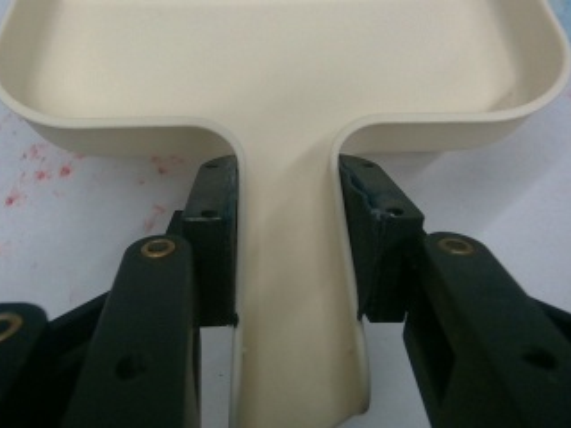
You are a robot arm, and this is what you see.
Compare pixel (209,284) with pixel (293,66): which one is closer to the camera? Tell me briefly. Pixel (209,284) sits closer.
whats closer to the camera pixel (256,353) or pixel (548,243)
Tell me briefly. It looks like pixel (256,353) is nearer.
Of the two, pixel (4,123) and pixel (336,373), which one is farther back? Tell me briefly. That would be pixel (4,123).
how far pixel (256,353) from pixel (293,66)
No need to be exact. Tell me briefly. approx 4 inches
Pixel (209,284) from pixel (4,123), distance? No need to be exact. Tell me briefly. approx 5 inches
